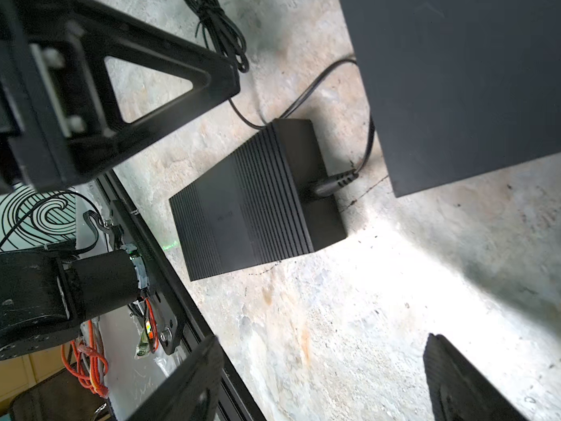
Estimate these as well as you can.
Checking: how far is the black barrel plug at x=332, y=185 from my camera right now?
I'd estimate 0.133 meters.
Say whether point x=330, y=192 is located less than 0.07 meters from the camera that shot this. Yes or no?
no
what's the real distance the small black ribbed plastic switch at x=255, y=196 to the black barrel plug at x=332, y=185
Somewhere around 0.047 meters.
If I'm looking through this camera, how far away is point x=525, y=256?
It's 0.090 meters away.
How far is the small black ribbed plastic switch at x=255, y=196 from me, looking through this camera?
Close to 0.157 meters.
